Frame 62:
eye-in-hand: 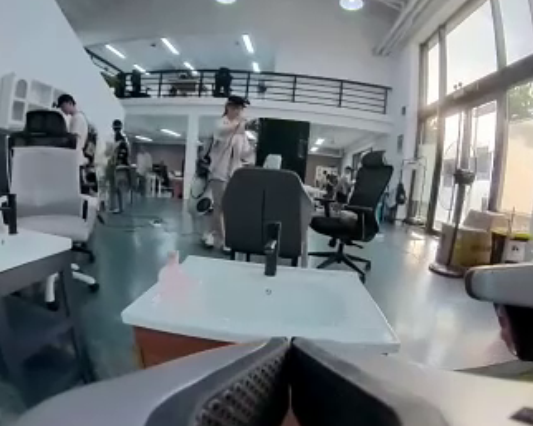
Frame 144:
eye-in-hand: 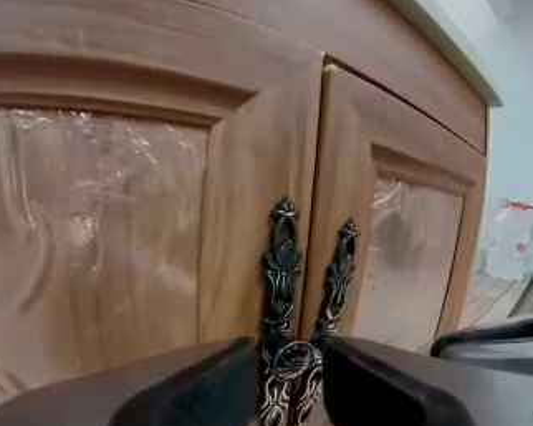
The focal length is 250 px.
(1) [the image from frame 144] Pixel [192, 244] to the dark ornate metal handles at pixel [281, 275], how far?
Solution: Approximately 0.04 meters.
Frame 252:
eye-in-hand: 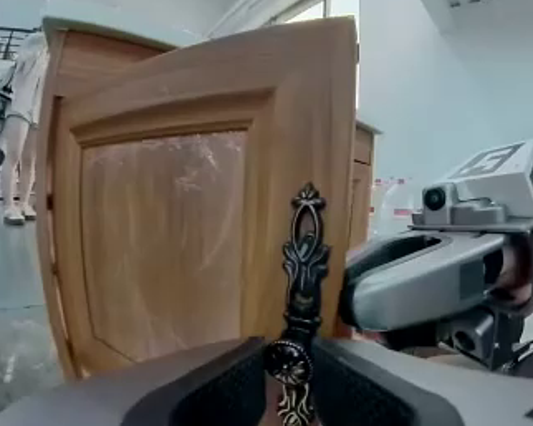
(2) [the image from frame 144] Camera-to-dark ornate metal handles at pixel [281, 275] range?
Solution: Approximately 0.11 meters.
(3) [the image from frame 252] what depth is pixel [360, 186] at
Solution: Approximately 0.52 meters.
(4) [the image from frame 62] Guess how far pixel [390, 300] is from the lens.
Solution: Approximately 1.67 meters.
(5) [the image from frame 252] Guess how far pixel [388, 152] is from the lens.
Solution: Approximately 2.82 meters.
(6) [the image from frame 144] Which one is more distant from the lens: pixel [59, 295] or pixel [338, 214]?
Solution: Pixel [338, 214].
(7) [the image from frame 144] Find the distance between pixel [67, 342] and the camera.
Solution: Approximately 0.09 meters.
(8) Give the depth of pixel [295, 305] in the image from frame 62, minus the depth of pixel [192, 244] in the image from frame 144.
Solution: 0.53 meters.
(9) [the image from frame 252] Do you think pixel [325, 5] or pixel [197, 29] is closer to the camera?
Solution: Pixel [325, 5].
